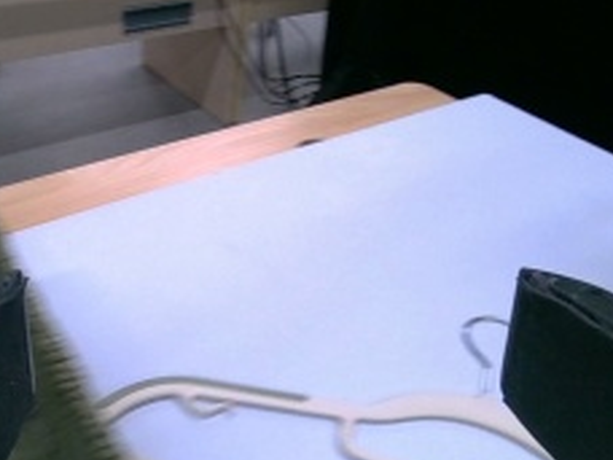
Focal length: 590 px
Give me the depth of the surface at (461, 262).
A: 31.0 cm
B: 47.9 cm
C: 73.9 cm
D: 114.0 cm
B
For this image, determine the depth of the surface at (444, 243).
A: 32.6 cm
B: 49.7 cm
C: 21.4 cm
B
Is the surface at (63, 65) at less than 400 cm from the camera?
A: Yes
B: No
A
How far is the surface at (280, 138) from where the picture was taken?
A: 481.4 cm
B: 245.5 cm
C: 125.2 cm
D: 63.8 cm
D
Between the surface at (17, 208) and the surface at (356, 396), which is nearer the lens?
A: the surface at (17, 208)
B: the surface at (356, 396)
B
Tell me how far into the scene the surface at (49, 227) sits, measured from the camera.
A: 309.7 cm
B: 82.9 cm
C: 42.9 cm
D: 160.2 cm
C
